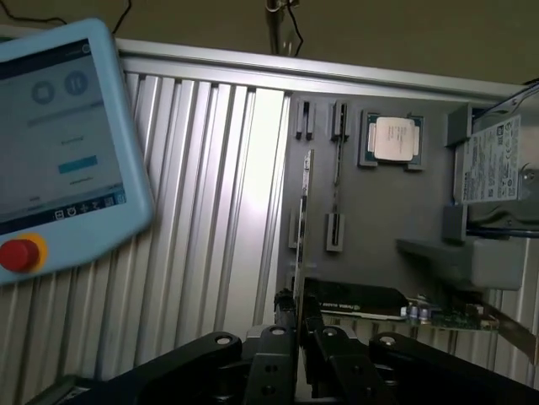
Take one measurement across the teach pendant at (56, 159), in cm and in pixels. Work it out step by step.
Physical size: about 22.6 cm
Edge pixels: (28, 36), (81, 263)
Apparent size = sqrt((81 - 28)^2 + (263 - 36)^2) = 233 px
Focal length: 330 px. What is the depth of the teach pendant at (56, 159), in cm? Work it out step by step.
Distance from the camera = focal length * physical size / apparent size = 330 * 22.6 / 233 = 32.0 cm
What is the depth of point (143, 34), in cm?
123.5
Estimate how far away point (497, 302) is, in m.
0.333
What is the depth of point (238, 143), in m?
0.349
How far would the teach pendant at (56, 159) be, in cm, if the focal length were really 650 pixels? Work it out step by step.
Distance from the camera = focal length * physical size / apparent size = 650 * 22.6 / 233 = 63.0 cm
